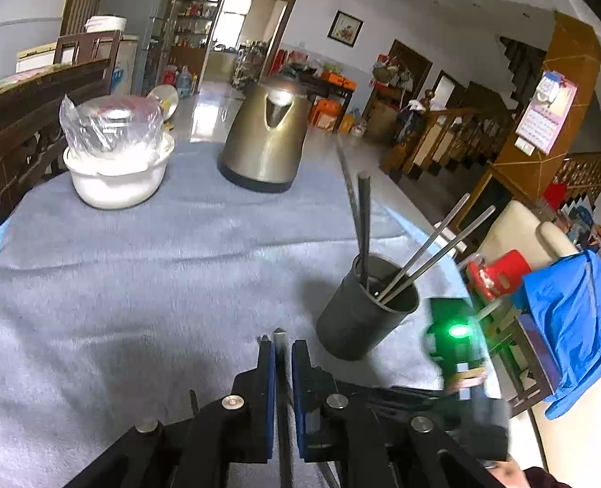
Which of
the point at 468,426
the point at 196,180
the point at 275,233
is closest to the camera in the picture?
the point at 468,426

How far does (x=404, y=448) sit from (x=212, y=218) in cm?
40.0

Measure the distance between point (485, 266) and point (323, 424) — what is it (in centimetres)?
190.5

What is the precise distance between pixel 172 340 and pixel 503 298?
1.644 m

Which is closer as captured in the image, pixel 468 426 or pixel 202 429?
pixel 202 429

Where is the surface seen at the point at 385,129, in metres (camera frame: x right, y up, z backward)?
(1.500, 2.034, -4.419)

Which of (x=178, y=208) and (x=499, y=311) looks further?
(x=499, y=311)

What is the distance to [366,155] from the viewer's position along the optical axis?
357.4 centimetres

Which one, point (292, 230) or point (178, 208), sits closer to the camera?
point (178, 208)

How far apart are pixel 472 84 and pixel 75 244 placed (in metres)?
6.615

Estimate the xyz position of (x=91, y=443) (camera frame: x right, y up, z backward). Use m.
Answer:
(-0.169, -0.157, -0.129)

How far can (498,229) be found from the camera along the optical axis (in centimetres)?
156.6

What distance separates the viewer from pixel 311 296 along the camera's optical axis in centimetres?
35.6

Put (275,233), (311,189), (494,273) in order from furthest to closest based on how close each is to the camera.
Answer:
(494,273) > (311,189) > (275,233)

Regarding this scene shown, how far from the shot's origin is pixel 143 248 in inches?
12.48

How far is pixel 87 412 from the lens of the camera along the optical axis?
0.484ft

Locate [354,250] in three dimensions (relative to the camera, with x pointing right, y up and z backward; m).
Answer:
(0.095, -0.010, -0.478)

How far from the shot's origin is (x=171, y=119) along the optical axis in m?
2.450

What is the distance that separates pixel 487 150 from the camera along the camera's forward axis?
9.741 ft

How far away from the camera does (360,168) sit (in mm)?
2953

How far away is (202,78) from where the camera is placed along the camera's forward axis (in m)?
3.748

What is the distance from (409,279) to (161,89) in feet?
8.117

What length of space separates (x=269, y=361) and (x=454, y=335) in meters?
0.119
